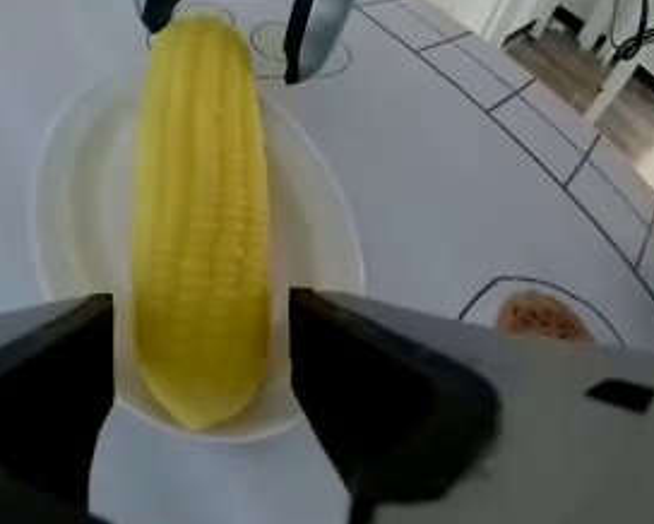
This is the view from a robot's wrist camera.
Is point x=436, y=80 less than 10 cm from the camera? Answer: no
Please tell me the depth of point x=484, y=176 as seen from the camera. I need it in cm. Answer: 20.8 cm, roughly.
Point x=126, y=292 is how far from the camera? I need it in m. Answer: Roughly 0.123 m from the viewpoint.
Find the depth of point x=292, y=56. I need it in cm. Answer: Close to 13.1 cm.
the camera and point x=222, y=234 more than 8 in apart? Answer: no
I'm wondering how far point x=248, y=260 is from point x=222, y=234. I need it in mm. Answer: Roughly 10 mm.
